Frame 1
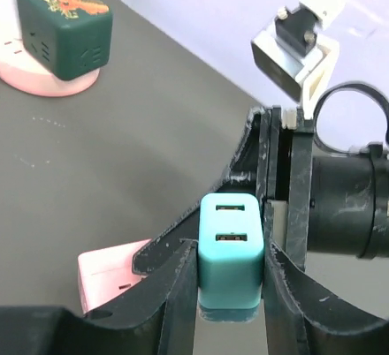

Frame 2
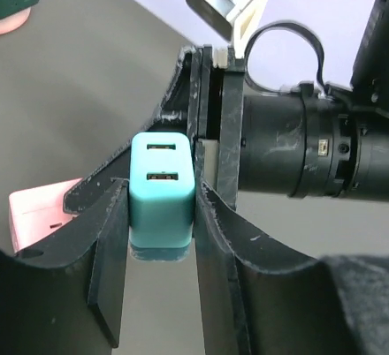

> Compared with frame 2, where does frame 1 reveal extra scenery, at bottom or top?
top
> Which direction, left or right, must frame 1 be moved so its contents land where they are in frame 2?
left
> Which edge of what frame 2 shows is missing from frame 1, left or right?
right
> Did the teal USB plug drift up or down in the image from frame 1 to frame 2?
up
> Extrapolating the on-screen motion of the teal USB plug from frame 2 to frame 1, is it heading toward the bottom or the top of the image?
the bottom
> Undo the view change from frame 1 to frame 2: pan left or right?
left
